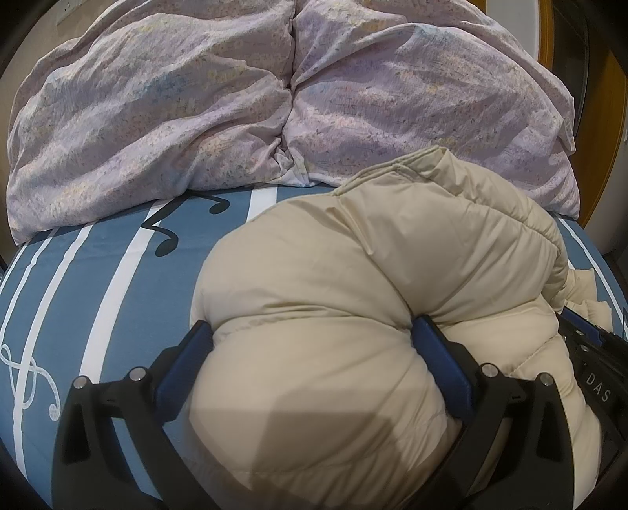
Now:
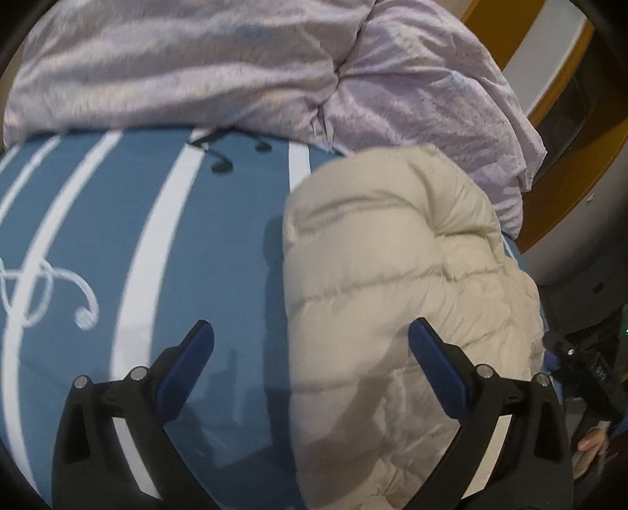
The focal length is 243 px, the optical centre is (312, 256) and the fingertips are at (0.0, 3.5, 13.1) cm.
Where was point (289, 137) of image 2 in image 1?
[251, 183]
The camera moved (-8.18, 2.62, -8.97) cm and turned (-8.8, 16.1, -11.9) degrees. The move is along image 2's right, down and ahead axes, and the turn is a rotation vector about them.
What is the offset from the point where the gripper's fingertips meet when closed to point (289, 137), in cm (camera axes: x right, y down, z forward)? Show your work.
Same point in image 1: (251, 183)
Lens distortion: small
Corrected for the turn = (251, 183) rotated by (8.8, -16.1, 11.9) degrees = (188, 107)
Parallax in x = 188 - 289 = -101 px
Pixels from centre = 188 - 312 = -124 px
Depth = (focal length * move right - pixels from centre * move ahead) / parallax = (243 * (-8.18) - (-124) * (-8.97)) / (-101) = (-1987.74 - 1112.28) / (-101) = -3100.02 / (-101) = 30.7 cm
Right of the camera: about -3.3 cm
Down from the camera: about -16.5 cm
From the fingertips = (right, down, depth) - fingertips = (-3.3, -16.5, 30.7) - (0.0, 3.5, 13.1) = (-3.3, -20.0, 17.6) cm
Would closing now pinch that exact spot? no
